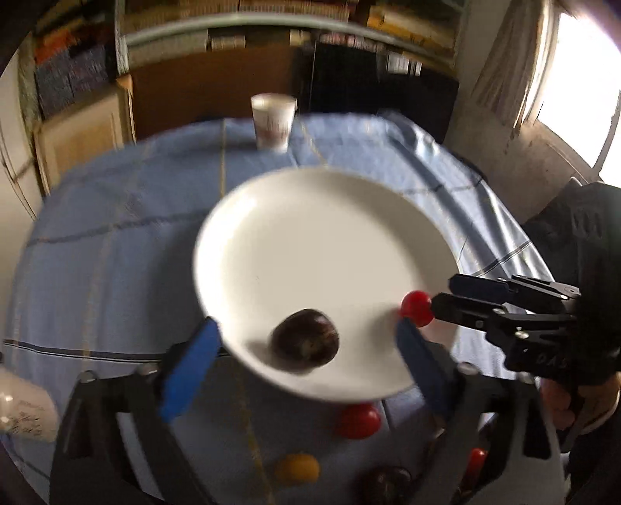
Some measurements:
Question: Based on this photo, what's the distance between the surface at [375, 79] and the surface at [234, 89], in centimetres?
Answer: Roughly 69.7 centimetres

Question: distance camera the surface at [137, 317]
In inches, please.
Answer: Roughly 7.0 inches

